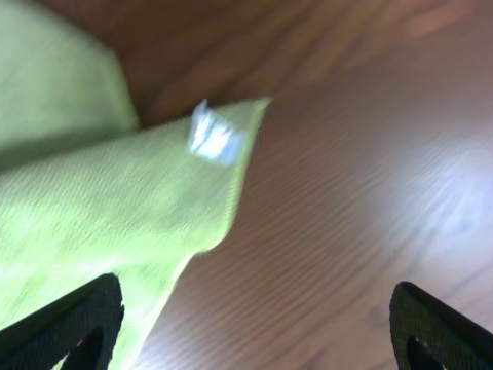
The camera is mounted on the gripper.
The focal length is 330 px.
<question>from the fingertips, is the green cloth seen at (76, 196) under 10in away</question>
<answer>Yes</answer>
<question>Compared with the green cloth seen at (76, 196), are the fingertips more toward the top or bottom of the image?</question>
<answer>Bottom</answer>
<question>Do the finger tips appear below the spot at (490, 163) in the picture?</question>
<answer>Yes</answer>
